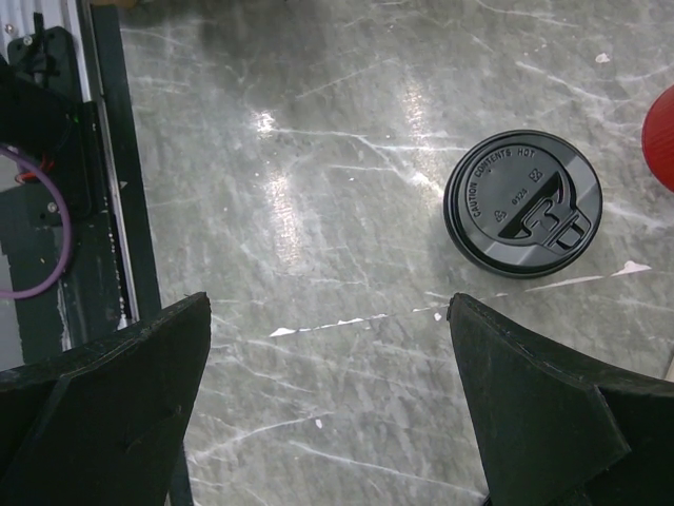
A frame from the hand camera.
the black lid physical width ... 0.086 m
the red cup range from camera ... 0.319 m
